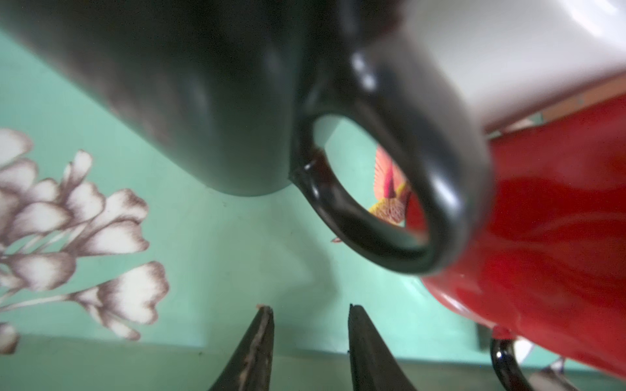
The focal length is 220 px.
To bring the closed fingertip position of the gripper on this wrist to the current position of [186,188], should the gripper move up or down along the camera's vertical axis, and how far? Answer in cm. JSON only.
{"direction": "up", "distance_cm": 5.5}

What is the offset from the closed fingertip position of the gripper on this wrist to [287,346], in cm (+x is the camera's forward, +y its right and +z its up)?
(1.4, -1.1, -1.9)

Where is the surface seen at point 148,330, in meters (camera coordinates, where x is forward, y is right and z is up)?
(0.099, -0.074, -0.057)

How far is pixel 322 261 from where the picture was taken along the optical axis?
0.12 m

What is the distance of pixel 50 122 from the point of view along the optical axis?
107 millimetres

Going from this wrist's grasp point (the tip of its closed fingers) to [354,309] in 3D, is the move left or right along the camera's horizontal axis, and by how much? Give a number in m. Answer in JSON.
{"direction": "right", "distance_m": 0.018}

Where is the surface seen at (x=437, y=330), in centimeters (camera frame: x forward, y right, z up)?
(11.9, 6.9, -6.8)

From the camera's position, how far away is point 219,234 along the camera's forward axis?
0.11 meters

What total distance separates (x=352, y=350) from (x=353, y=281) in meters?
0.04

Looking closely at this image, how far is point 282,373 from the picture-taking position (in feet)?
0.34

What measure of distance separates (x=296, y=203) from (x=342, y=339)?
69mm

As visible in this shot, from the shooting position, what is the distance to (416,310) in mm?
118

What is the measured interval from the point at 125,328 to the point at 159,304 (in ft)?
0.05

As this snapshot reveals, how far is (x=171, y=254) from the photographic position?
0.11 meters

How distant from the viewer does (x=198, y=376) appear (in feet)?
0.32

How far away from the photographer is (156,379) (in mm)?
95

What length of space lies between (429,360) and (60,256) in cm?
18.8

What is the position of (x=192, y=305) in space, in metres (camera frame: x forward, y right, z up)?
(0.105, -0.057, -0.049)

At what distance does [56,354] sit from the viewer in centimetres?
9.2

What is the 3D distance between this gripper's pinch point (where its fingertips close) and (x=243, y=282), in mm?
39

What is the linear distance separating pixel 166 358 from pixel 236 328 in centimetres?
3.1
